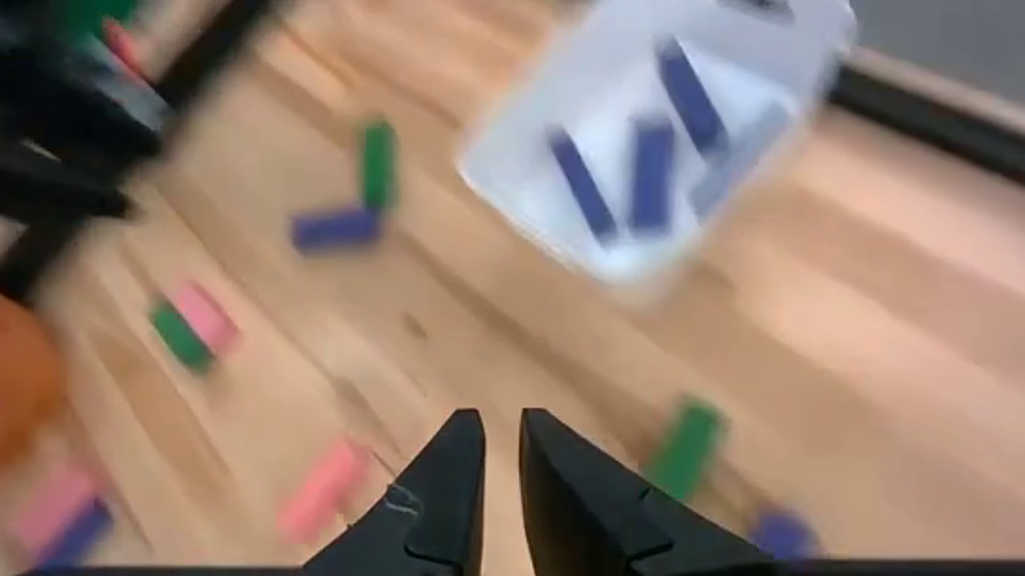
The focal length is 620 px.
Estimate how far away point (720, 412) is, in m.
0.346
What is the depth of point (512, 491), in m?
0.376
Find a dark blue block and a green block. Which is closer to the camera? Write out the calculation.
Dark blue block: at (680, 82), depth ≈ 39.8 cm
Green block: at (676, 469), depth ≈ 33.2 cm
Compare the depths: 33.2 < 39.8
Answer: green block
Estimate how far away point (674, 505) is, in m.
0.071
